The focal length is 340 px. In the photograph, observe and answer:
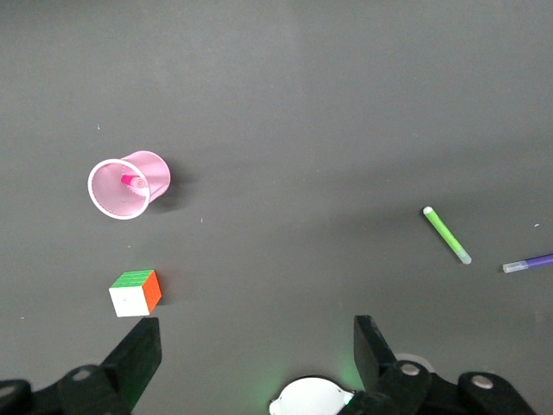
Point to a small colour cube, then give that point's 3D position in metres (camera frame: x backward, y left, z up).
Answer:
[135,293], at (-0.581, 0.251, -0.144)

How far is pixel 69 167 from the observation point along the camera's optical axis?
22.37 inches

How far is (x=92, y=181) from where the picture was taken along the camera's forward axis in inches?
18.88

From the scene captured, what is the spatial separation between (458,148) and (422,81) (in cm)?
12.1

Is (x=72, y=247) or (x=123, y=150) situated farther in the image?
(x=72, y=247)

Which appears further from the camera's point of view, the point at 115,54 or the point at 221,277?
the point at 221,277

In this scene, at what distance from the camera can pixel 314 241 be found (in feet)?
1.95

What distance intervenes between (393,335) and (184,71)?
0.61 m

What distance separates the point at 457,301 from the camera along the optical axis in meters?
0.62

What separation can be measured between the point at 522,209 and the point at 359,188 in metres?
0.28

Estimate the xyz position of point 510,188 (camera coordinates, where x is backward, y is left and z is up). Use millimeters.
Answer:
(-547, -381, 37)

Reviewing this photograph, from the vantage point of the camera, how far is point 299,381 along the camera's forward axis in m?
0.69

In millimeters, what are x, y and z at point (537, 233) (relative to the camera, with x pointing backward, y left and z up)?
(-570, -445, -37)

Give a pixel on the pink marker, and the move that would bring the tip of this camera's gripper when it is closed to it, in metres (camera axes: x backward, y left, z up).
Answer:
(132,181), offset (-0.320, 0.202, 0.105)

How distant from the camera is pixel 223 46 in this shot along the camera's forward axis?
1.624 feet

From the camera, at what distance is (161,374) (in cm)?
71.6

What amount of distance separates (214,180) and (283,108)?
0.540 feet

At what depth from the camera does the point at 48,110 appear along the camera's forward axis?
53.8 cm
